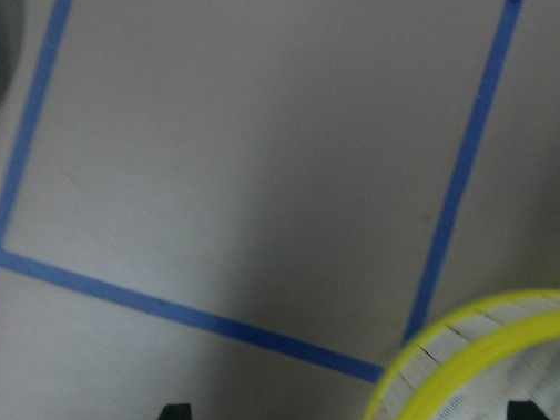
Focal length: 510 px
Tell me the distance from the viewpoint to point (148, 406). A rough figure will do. About 12 in
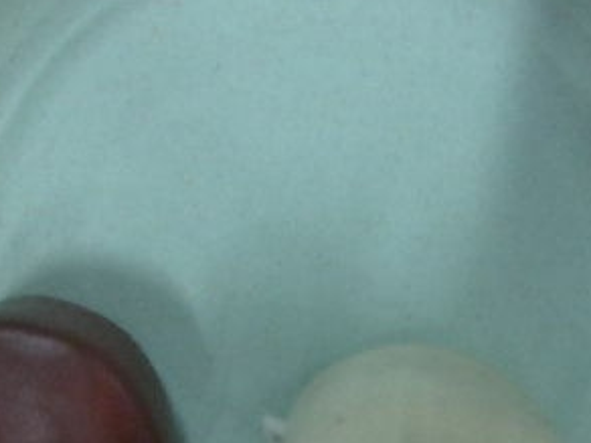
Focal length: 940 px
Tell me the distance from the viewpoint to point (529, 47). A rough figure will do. About 8 in
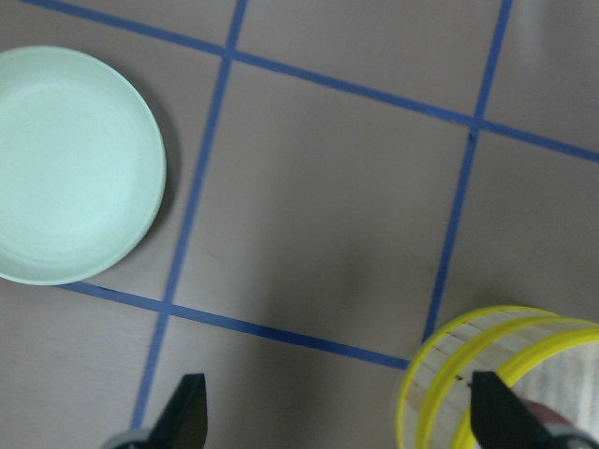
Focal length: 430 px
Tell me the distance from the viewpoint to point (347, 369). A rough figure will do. About 16 in
